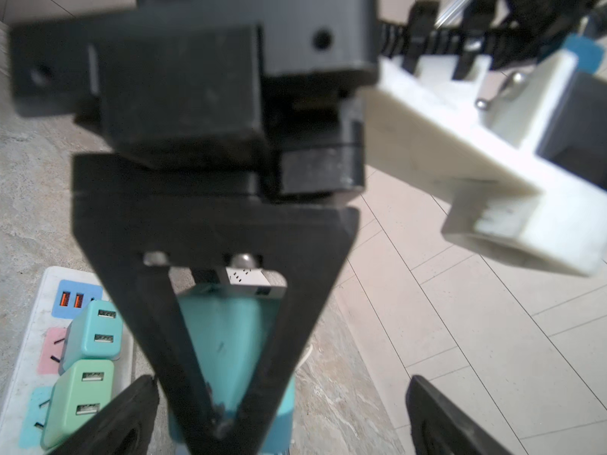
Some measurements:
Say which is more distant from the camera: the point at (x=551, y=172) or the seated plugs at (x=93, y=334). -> The seated plugs at (x=93, y=334).
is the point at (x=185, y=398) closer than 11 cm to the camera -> Yes
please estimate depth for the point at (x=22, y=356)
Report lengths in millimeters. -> That's 158 mm.
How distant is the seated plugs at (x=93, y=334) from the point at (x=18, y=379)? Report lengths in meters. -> ~0.057 m
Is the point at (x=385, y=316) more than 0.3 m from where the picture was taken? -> Yes
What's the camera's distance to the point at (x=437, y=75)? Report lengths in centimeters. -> It's roughly 8.8 cm from the lens.
